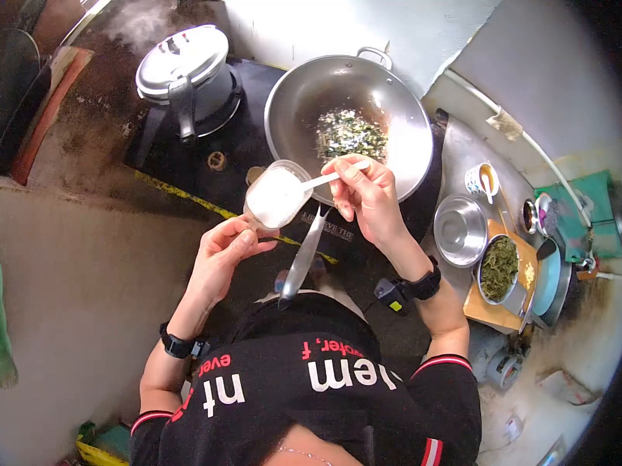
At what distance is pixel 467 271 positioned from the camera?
0.552 m

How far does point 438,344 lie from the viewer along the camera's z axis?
290mm

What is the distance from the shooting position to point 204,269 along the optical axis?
266mm

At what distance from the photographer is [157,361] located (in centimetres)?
25.8

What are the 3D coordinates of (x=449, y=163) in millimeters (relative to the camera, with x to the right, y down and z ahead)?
(387, -185, 555)

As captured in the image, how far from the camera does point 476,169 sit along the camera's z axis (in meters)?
0.501

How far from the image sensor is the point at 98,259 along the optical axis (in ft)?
1.733

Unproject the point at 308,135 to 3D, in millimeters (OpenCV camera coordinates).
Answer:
(-1, -216, 500)

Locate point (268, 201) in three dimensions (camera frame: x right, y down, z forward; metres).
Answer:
(-0.057, -0.042, 0.315)

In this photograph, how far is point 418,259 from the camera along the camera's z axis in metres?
0.283

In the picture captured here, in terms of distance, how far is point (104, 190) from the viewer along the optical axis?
0.495 m

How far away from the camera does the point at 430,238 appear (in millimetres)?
558
